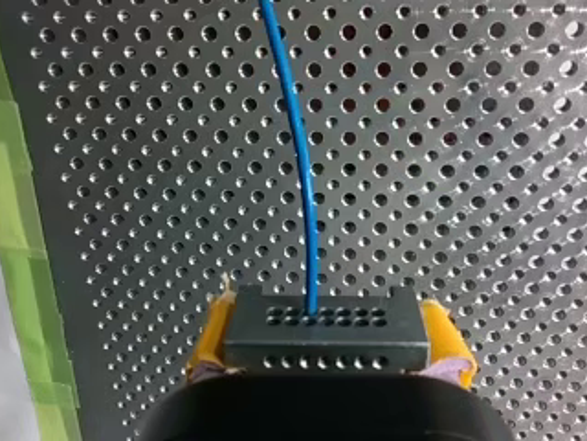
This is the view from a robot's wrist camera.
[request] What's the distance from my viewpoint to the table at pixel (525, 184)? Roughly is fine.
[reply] roughly 0.33 metres
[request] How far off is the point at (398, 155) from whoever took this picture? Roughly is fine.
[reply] roughly 0.34 metres
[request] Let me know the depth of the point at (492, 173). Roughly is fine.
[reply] roughly 0.33 metres
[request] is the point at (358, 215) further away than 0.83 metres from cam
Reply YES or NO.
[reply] NO
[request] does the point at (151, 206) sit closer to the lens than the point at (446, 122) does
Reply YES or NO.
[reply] NO
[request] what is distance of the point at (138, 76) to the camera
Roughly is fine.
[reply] roughly 0.34 metres
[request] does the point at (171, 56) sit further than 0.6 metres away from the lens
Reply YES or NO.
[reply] NO
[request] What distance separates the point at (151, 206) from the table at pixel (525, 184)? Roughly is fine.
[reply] roughly 0.24 metres
